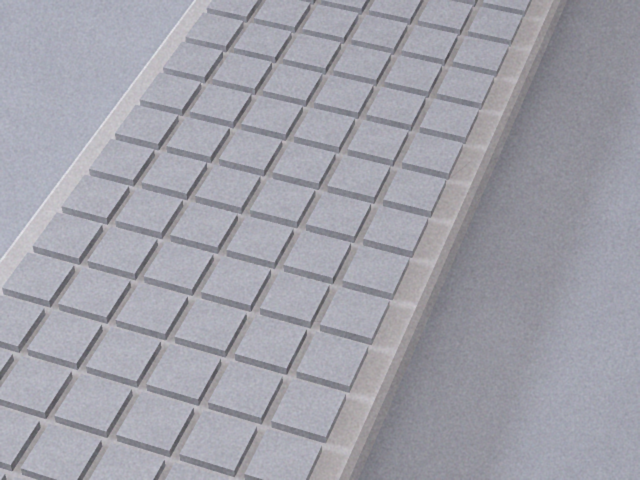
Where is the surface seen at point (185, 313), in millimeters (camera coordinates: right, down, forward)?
(-40, 22, 432)

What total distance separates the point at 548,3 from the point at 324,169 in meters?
0.127

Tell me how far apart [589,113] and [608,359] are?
0.117 meters

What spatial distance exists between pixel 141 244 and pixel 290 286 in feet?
0.163

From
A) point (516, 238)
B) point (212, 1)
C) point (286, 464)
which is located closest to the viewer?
point (286, 464)

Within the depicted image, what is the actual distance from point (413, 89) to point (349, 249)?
3.17 inches

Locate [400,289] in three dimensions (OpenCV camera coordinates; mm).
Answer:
(24, 15, 438)

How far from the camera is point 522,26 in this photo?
0.532 m

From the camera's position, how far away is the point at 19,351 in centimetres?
42.1

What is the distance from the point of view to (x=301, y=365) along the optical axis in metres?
0.413

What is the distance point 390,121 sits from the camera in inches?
19.31

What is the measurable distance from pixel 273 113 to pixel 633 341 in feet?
0.468

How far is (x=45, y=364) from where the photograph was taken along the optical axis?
1.359ft

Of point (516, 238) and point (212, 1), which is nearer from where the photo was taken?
point (516, 238)

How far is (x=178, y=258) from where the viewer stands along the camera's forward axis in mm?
444

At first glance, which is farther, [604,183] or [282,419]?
[604,183]

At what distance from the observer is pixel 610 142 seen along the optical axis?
510mm

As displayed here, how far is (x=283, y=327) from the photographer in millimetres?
423

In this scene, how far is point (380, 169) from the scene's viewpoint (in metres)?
0.472

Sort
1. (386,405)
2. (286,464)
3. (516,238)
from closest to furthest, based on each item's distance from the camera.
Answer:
(286,464) → (386,405) → (516,238)

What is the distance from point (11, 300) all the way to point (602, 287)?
0.184 metres

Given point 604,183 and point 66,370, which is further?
point 604,183

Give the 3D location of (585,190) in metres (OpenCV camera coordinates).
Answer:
(0.090, -0.017, 0.493)
